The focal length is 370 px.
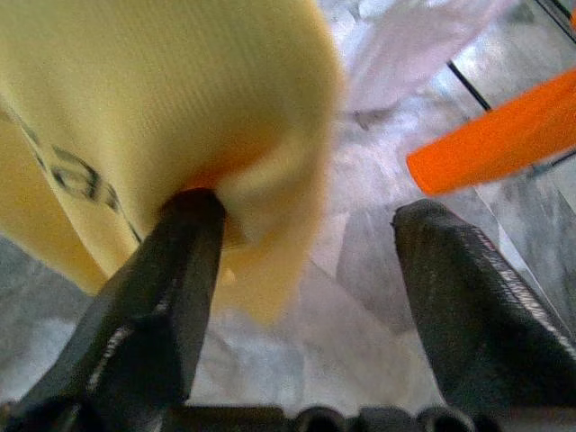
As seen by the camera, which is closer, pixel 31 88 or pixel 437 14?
pixel 31 88

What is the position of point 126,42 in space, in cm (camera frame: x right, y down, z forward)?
(-2.8, -3.0, 6.4)

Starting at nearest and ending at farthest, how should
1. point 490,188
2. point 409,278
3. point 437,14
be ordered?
point 409,278, point 437,14, point 490,188

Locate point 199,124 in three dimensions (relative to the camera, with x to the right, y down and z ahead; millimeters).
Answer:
(-17, -17, 71)

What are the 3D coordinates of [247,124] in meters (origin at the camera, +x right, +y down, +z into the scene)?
(-0.008, -0.017, 0.071)

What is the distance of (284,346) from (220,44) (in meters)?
0.731

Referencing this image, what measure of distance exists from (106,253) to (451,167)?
2.585ft

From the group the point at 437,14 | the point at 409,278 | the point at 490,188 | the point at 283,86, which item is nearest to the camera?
the point at 283,86

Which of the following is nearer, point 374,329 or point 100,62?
point 100,62

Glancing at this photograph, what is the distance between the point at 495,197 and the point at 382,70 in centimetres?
55.6

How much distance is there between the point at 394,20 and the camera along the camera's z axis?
64.0 centimetres

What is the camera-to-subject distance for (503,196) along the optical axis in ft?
3.481

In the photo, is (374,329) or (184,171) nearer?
(184,171)

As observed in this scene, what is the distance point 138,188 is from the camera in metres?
0.083

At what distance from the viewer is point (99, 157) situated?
8.6cm

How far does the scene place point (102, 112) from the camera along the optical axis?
7.5 centimetres

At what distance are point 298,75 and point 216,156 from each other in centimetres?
2.5

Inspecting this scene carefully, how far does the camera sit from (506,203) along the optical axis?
3.459 ft

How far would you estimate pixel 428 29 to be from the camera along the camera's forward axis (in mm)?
648

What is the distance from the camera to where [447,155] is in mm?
784

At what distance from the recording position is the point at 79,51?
67mm
